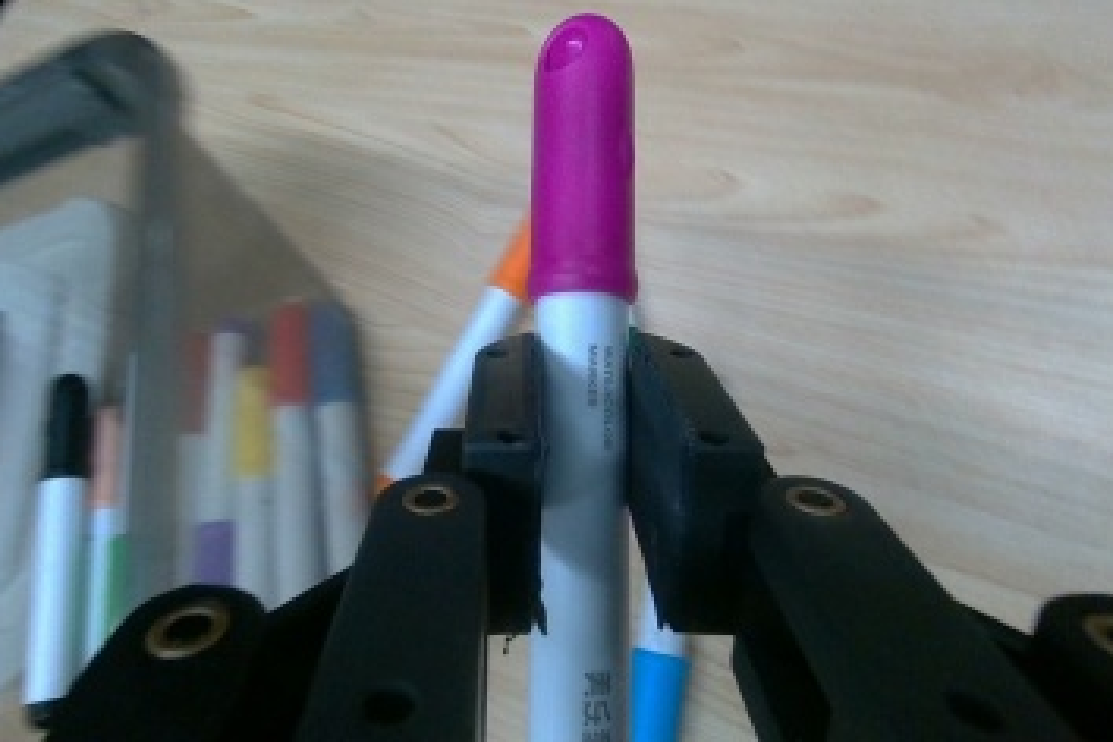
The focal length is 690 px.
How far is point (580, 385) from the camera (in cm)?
9.7
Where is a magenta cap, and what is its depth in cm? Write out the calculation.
Location: (580, 161)
Opposite edges: (532, 157), (633, 157)
Apparent span = 633 - 532 = 101 px
True span ≈ 1.6 cm
Depth = focal length * true span / apparent span = 690 * 1.6 / 101 = 10.9 cm
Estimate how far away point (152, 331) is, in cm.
15.1
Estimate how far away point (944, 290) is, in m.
0.222
